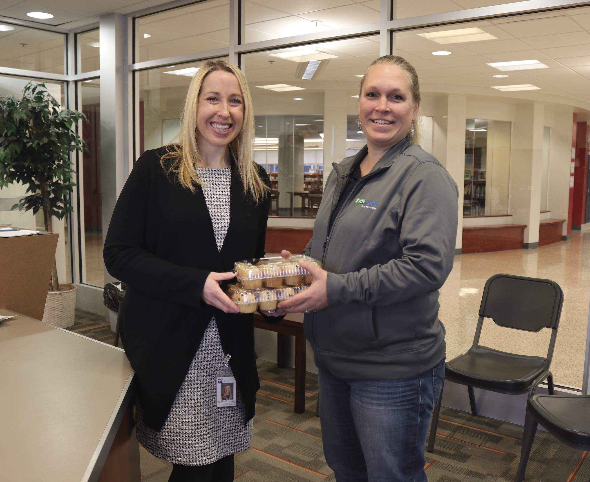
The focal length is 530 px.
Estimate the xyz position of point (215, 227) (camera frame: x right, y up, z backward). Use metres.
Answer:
(-0.25, 0.04, -1.69)

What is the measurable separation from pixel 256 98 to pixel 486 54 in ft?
6.76

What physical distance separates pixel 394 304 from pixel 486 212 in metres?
2.95

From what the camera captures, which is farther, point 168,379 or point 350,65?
point 350,65

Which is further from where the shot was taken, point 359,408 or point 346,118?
point 346,118

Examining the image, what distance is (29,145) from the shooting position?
513cm

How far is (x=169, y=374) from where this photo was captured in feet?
5.29

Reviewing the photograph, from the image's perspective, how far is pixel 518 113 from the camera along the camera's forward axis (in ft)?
12.4

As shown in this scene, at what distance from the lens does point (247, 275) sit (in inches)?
60.9

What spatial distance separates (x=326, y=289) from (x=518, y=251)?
2.91 m

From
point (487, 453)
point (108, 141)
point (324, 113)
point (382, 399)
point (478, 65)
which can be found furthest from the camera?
point (108, 141)

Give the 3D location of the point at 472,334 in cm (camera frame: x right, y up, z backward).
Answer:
(141, -74, -421)

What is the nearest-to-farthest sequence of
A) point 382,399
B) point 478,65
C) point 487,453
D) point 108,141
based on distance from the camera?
1. point 382,399
2. point 487,453
3. point 478,65
4. point 108,141

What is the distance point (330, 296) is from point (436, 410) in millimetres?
1950

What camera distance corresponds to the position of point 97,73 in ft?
19.2

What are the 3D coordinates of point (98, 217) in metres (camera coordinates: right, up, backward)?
(-2.29, 0.27, -6.16)

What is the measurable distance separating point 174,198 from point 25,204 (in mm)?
4658

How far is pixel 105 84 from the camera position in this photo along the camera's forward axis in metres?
5.68

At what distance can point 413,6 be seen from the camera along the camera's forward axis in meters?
3.80

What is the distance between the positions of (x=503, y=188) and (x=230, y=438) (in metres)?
3.11

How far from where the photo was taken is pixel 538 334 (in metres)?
3.91

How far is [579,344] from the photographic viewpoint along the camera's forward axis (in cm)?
367
